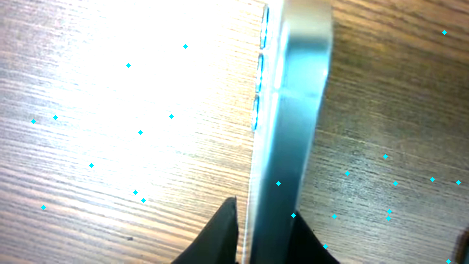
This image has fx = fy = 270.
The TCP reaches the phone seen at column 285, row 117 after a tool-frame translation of 6 mm right, 49 mm up and 24 mm back.
